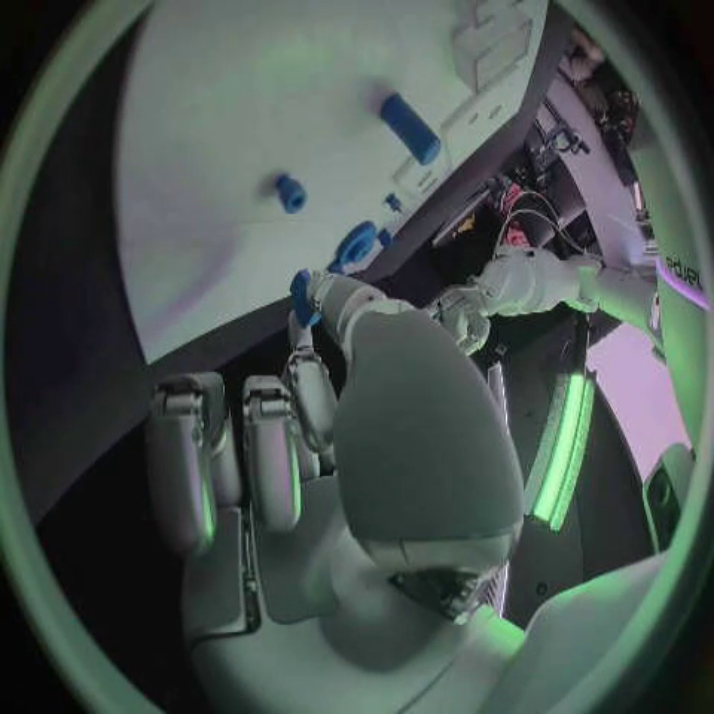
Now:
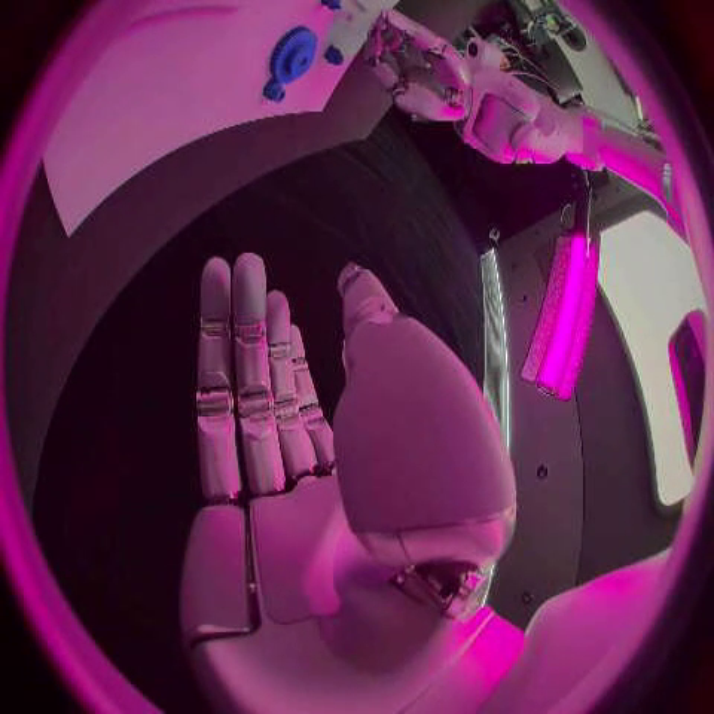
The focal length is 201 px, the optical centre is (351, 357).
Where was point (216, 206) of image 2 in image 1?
[267, 338]
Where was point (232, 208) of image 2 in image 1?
[280, 344]
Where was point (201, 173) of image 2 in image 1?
[264, 321]
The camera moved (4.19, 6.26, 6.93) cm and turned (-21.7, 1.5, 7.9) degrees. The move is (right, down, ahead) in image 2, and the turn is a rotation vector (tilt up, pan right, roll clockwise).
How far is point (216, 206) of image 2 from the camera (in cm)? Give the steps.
In image 1: (267, 338)
Lens distortion: too large to triangulate
Depth ≈ 24.2 cm
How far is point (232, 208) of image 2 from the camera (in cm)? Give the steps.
In image 1: (280, 344)
Lens distortion: too large to triangulate
Depth ≈ 26.2 cm
